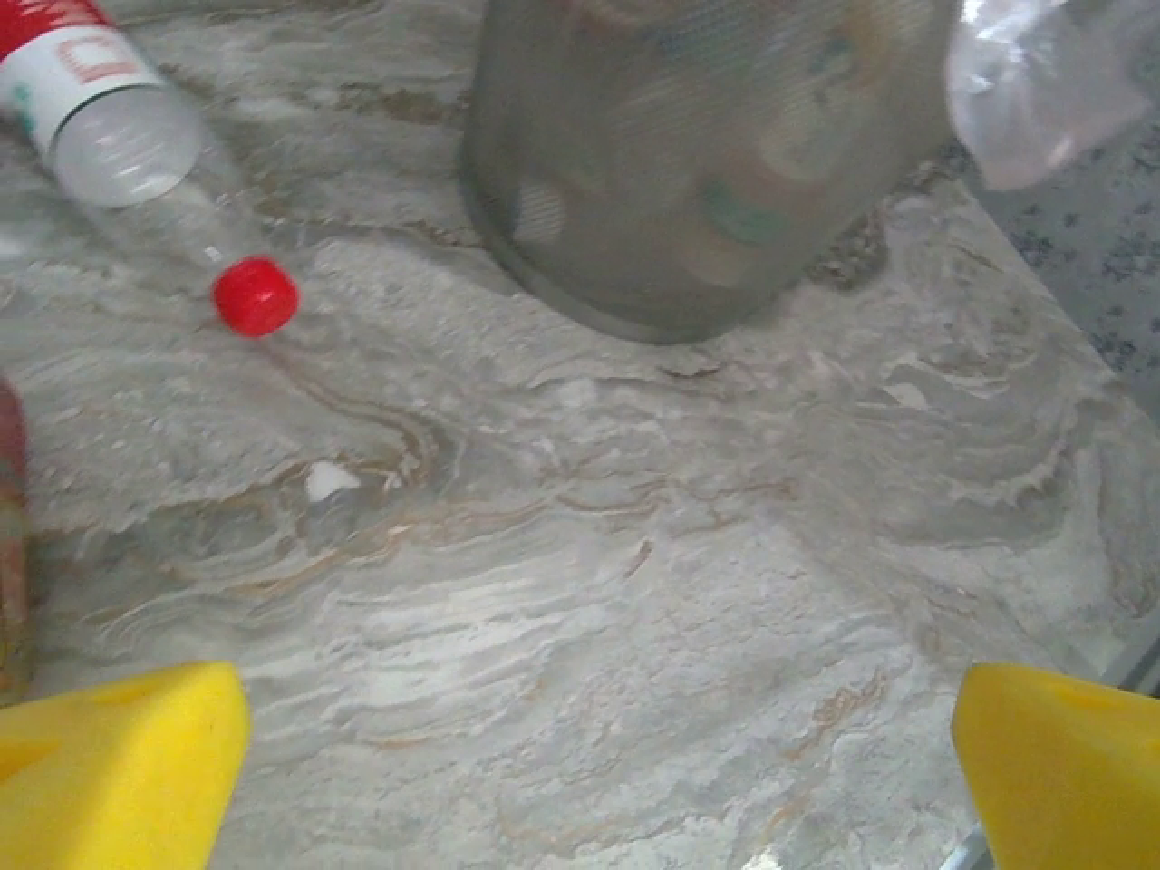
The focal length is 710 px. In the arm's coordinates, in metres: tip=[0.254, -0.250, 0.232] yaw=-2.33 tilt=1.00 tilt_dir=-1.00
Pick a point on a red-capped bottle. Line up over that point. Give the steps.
Red-capped bottle: at (144, 162)
Going straight down, the gripper lands at: (399, 787)
Offset right in the picture ≈ -0.151 m
Offset up in the picture ≈ 0.244 m
Picture right, in the arm's axes = (cos(yaw), sin(yaw)) = (cos(-2.33), sin(-2.33)) = (-0.688, -0.725)
Picture up, in the arm's axes = (-sin(yaw), cos(yaw)) = (0.725, -0.688)
Move = offset right × picture right + offset up × picture up = -0.151 × (-0.688, -0.725) + 0.244 × (0.725, -0.688) = (0.281, -0.058) m
New position = tip + move = (0.254, -0.250) + (0.281, -0.058) = (0.535, -0.308) m
Length of the move = √(0.281² + (-0.058)²) = 0.287 m
Lined up to begin with (within 0.02 m)? 0.287 ≥ 0.02, so no
